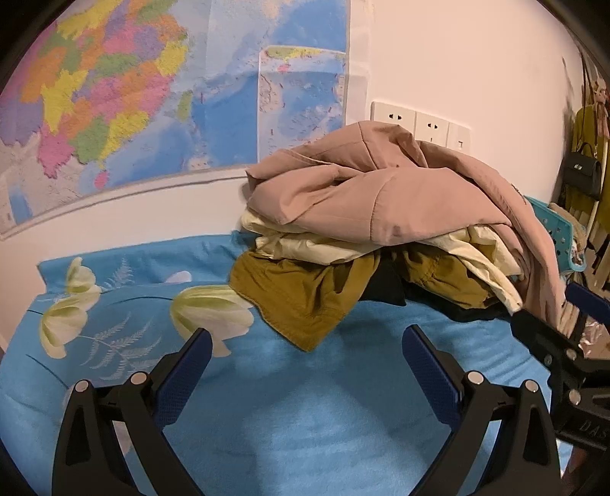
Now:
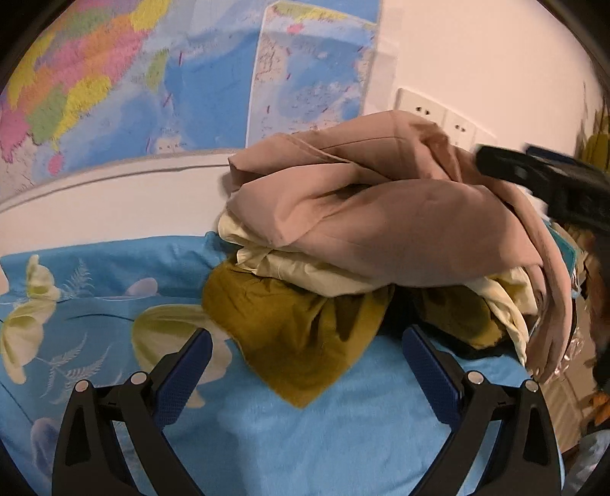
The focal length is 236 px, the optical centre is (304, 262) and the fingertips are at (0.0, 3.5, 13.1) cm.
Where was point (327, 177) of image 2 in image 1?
[315, 175]
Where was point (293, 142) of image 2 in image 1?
[291, 155]
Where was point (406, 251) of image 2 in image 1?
[375, 219]
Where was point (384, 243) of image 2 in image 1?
[358, 214]
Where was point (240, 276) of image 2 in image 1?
[260, 260]
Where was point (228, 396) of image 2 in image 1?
[250, 346]
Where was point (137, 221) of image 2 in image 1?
[174, 224]
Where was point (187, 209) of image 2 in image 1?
[215, 212]
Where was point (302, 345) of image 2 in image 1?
[310, 307]
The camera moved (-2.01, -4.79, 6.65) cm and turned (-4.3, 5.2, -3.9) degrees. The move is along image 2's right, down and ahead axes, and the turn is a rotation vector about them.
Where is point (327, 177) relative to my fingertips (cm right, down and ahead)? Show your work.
In image 1: (315, 175)
Lens distortion: small
Corrected for the turn = (315, 175) rotated by (4.3, -5.2, 3.9) degrees = (300, 155)
Parallax in x = 300 − 327 = -27 px
Pixels from centre = 300 − 304 = -4 px
Depth = (focal length × move right − pixels from centre × move ahead) / parallax = (236 × (-2.01) − (-4) × 6.65) / (-27) = (-474.36 − (-26.6)) / (-27) = -447.76 / (-27) = 16.6 cm
Right of the camera ≈ 1.7 cm
Down from the camera ≈ -6.3 cm
From the fingertips = (right, down, depth) − fingertips = (1.7, -6.3, 16.6) − (0.0, 3.5, 13.1) = (1.7, -9.8, 3.5) cm
Would the fingertips close on that exact spot? no
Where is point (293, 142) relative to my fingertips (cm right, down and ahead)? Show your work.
In image 1: (291, 155)
Lens distortion: small
Corrected for the turn = (291, 155) rotated by (4.3, -5.2, 3.9) degrees = (277, 130)
Parallax in x = 277 − 293 = -16 px
Pixels from centre = 277 − 304 = -27 px
Depth = (focal length × move right − pixels from centre × move ahead) / parallax = (236 × (-2.01) − (-27) × 6.65) / (-16) = (-474.36 − (-179.55)) / (-16) = -294.81 / (-16) = 18.4 cm
Right of the camera ≈ -1.0 cm
Down from the camera ≈ -10.3 cm
From the fingertips = (right, down, depth) − fingertips = (-1.0, -10.3, 18.4) − (0.0, 3.5, 13.1) = (-1.0, -13.8, 5.3) cm
Would the fingertips close on that exact spot? no
